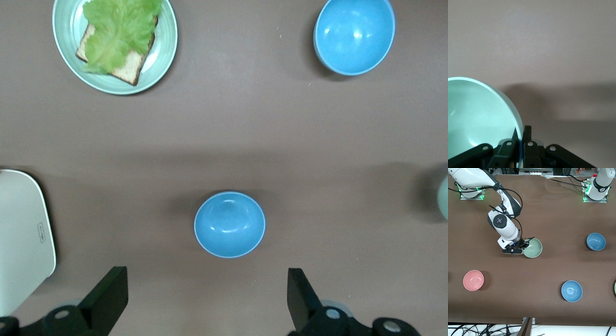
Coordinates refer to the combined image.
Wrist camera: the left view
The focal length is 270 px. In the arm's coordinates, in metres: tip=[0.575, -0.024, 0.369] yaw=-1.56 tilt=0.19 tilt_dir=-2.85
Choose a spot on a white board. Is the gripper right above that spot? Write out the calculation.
White board: pixel (25, 242)
Going straight down, the gripper lands at: (210, 151)
Gap right in the picture ≈ -0.320 m
Gap up in the picture ≈ -0.130 m
Picture right, in the arm's axes = (cos(yaw), sin(yaw)) = (cos(-1.56), sin(-1.56)) = (0.011, -1.000)
Picture up, in the arm's axes = (-sin(yaw), cos(yaw)) = (1.000, 0.011)
Move = gap right * picture right + gap up * picture up = -0.320 * (0.011, -1.000) + (-0.130) * (1.000, 0.011) = (-0.134, 0.319) m
New position = tip + move = (0.575, -0.024) + (-0.134, 0.319) = (0.441, 0.295) m
Length of the move = sqrt((-0.134)^2 + 0.319^2) = 0.346 m
Lined up (within 0.02 m)? 0.346 >= 0.02, so no
